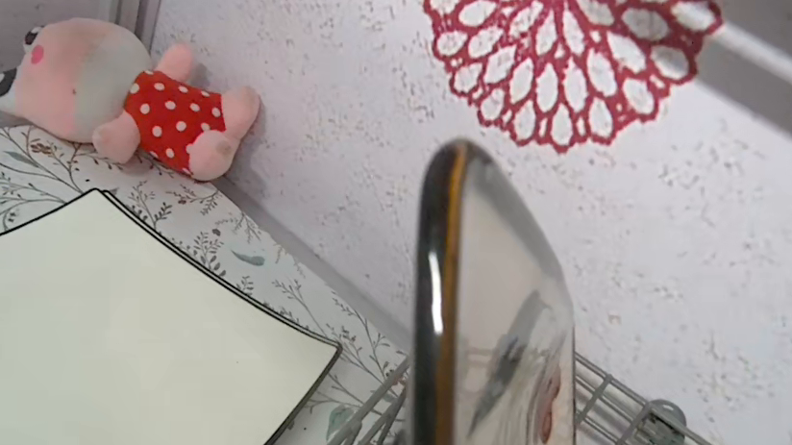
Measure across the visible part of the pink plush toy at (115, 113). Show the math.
Actual size ≈ 9.8 cm
Edges: (98, 151), (145, 49)
Apparent size = sqrt((145 - 98)^2 + (151 - 49)^2) = 112 px
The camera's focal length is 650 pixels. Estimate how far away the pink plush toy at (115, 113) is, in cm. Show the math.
Distance = focal length * actual size / apparent size = 650 * 9.8 / 112 = 56.9 cm
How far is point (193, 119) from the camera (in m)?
0.551
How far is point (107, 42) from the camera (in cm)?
53.7
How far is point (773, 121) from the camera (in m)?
0.389
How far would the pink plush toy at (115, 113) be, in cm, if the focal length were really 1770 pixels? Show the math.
Distance = focal length * actual size / apparent size = 1770 * 9.8 / 112 = 154.9 cm
